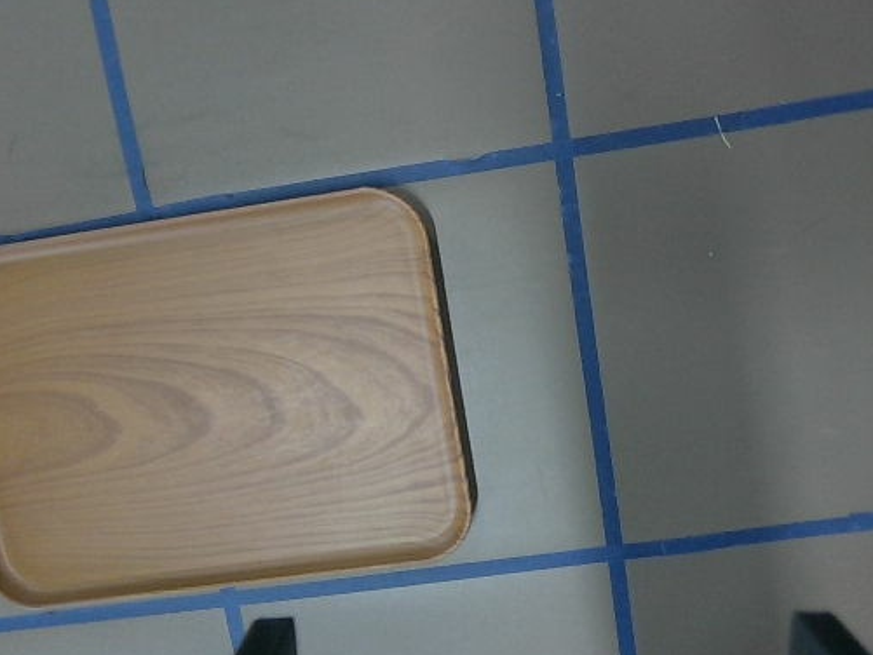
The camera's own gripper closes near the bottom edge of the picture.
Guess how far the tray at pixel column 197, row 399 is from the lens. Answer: about 19.0 inches
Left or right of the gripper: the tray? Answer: left
